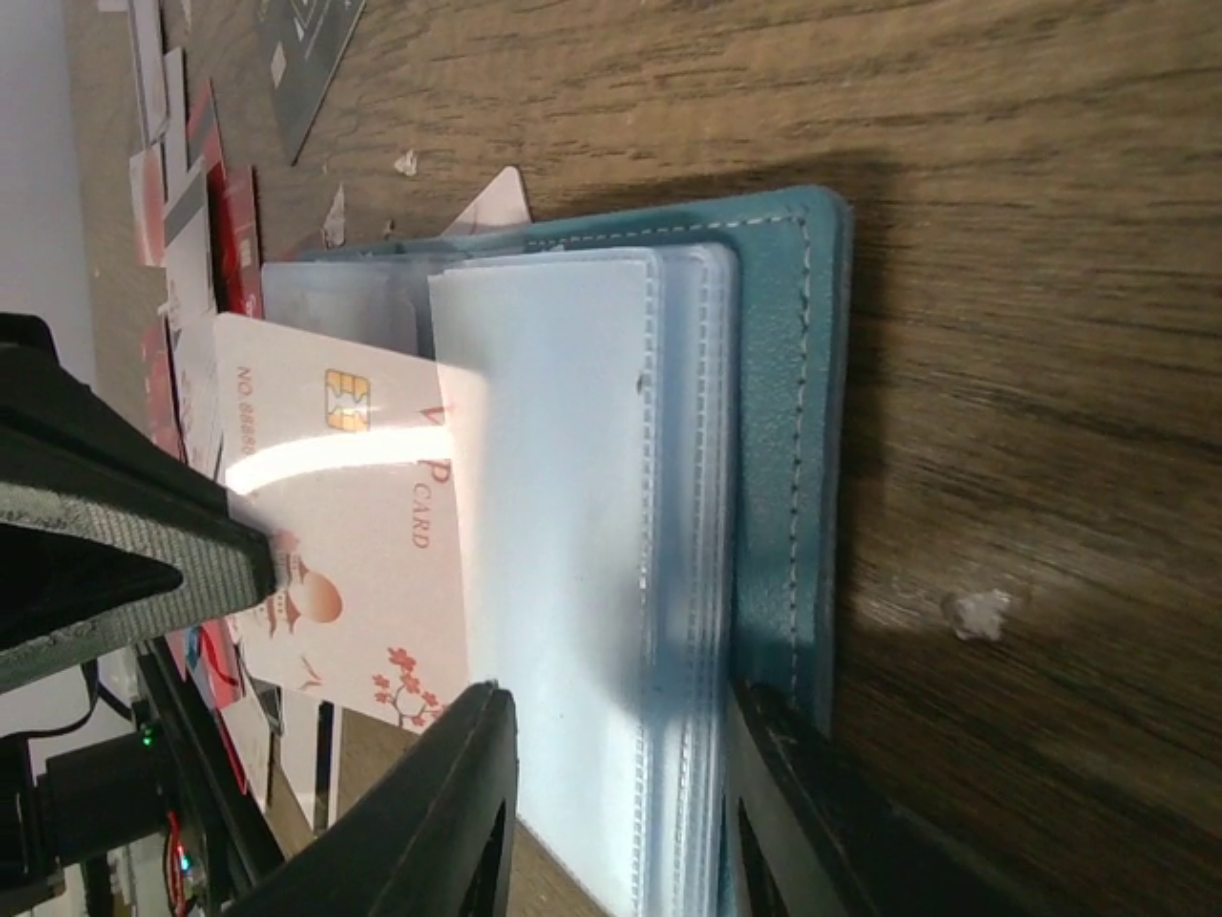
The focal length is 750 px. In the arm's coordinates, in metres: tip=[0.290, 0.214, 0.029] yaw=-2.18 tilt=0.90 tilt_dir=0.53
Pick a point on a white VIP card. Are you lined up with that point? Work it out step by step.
White VIP card: at (333, 425)
Where the gripper would land if lowered straight down: (645, 717)
Offset right in the picture ≈ -0.065 m
Offset up in the picture ≈ 0.036 m
Picture right, in the arm's axes = (cos(yaw), sin(yaw)) = (cos(-2.18), sin(-2.18)) = (-0.572, -0.820)
Picture up, in the arm's axes = (-sin(yaw), cos(yaw)) = (0.820, -0.572)
Move = offset right × picture right + offset up × picture up = -0.065 × (-0.572, -0.820) + 0.036 × (0.820, -0.572) = (0.067, 0.033) m
Goal = tip + move = (0.290, 0.214) + (0.067, 0.033) = (0.357, 0.247) m
Distance to move = √(0.067² + 0.033²) = 0.075 m
Lined up (within 0.02 m)? 0.075 ≥ 0.02, so no
